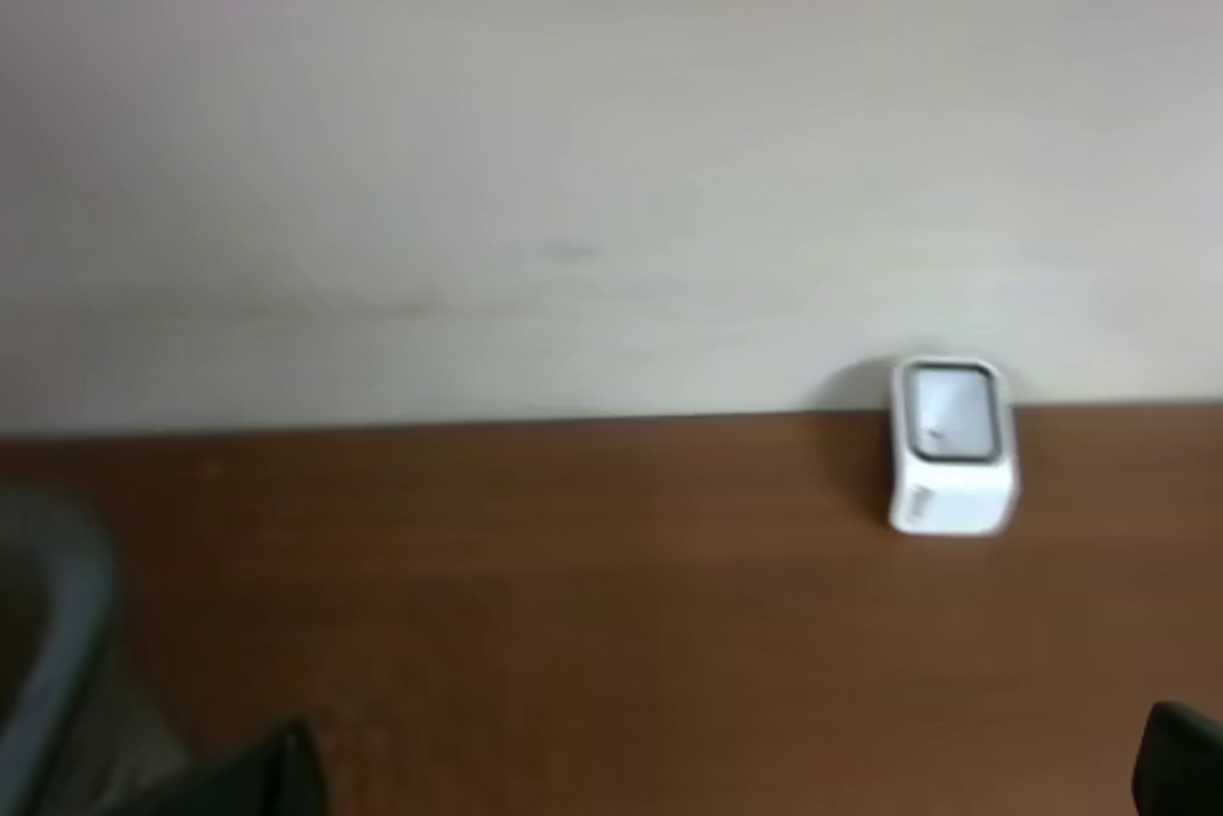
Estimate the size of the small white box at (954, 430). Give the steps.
Actual size ≈ 13.9 cm
Endpoints: (954, 358), (954, 534)
Apparent size = 534 − 358 = 176 px
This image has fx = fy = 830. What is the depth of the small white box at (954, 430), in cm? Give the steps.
Distance = focal length × actual size ÷ apparent size = 830 × 13.9 ÷ 176 = 65.6 cm
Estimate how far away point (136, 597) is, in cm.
58.8
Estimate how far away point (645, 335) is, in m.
0.66
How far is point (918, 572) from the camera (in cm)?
64.2
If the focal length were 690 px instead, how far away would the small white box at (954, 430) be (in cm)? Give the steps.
Distance = focal length × actual size ÷ apparent size = 690 × 13.9 ÷ 176 = 54.5 cm
